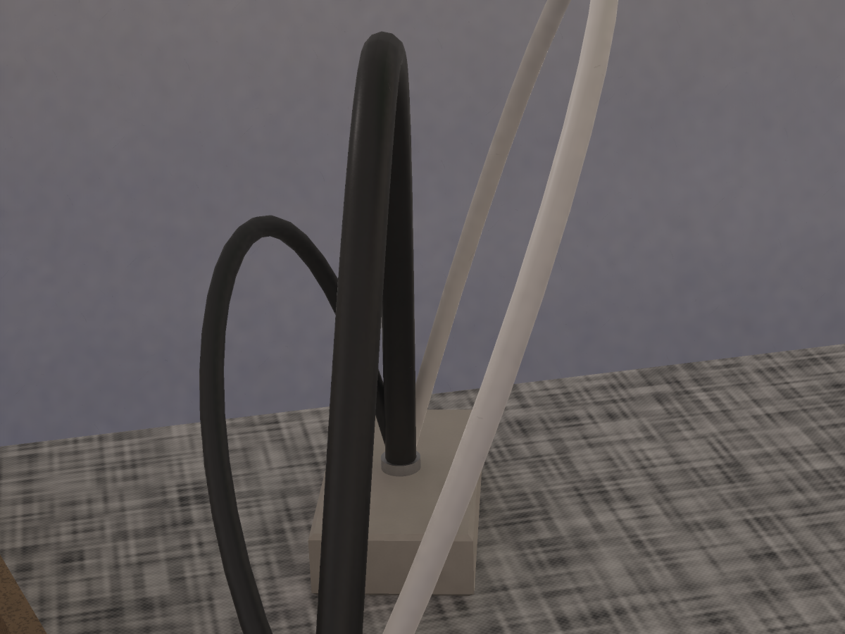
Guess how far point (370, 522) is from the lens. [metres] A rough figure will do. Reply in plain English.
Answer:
0.66 m or so.
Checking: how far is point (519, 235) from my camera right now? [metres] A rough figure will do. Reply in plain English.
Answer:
I'd say 1.11 m.
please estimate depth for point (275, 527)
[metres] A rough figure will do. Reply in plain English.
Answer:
Close to 0.71 m.
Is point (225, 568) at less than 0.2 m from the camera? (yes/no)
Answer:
no
